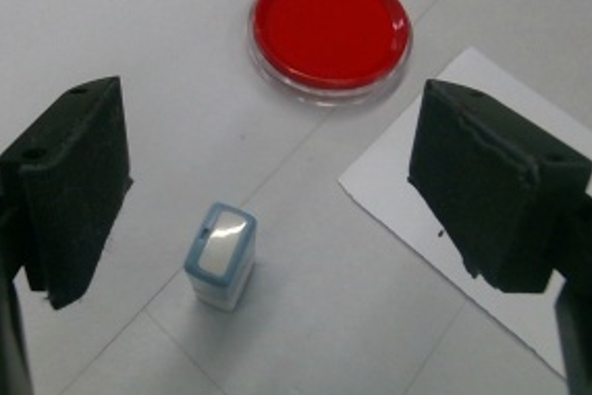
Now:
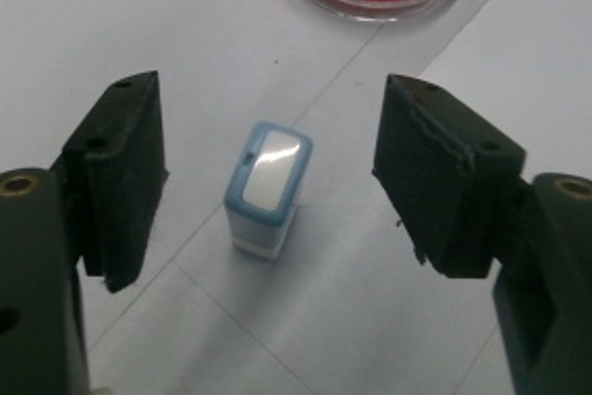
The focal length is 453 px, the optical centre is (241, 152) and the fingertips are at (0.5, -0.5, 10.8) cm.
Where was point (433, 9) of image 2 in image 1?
[376, 98]
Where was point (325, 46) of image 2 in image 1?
[283, 125]
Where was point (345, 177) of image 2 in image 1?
[296, 241]
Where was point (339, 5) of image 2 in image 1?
[297, 91]
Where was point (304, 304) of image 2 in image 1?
[255, 351]
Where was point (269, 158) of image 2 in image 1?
[221, 234]
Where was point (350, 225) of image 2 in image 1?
[297, 283]
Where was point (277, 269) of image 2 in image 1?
[234, 319]
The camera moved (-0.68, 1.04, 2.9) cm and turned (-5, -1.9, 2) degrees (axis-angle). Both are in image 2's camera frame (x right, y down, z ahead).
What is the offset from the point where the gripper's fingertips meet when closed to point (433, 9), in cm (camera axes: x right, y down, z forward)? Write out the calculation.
Same point in image 1: (376, 98)
Lens distortion: small
Without the rotation = (376, 98) rotated by (5, 1.9, -2) degrees = (392, 51)
Shift in y = 51 - 9 = 42 px
Pixels from centre = 51 - 152 = -101 px
Depth = (focal length × move down - pixels from centre × move ahead) / shift = (453 × 1.04 - (-101) × 2.9) / 42 = (471.12 - (-292.9)) / 42 = 764.02 / 42 = 18.2 cm
Right of the camera = (x - centre x) × depth / focal length = (433 - 241) × 18.2 / 453 = 7.7 cm
Down from the camera = (y - centre y) × depth / focal length = (9 - 152) × 18.2 / 453 = -5.7 cm
Offset = (right, down, depth) - fingertips = (7.7, -5.7, 18.2) - (0.5, -0.5, 10.8) = (7.2, -5.2, 7.4) cm
Between the fingers? no
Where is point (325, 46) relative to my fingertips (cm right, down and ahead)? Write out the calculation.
Same point in image 1: (283, 125)
Lens distortion: small
Without the rotation = (283, 125) rotated by (5, 1.9, -2) degrees = (297, 83)
Shift in y = 83 - 46 = 37 px
Pixels from centre = 83 - 152 = -69 px
Depth = (focal length × move down - pixels from centre × move ahead) / shift = (453 × 1.04 - (-69) × 2.9) / 37 = (471.12 - (-200.1)) / 37 = 671.22 / 37 = 18.1 cm
Right of the camera = (x - centre x) × depth / focal length = (325 - 241) × 18.1 / 453 = 3.4 cm
Down from the camera = (y - centre y) × depth / focal length = (46 - 152) × 18.1 / 453 = -4.2 cm
Offset = (right, down, depth) - fingertips = (3.4, -4.2, 18.1) - (0.5, -0.5, 10.8) = (2.9, -3.7, 7.3) cm
Between the fingers? no
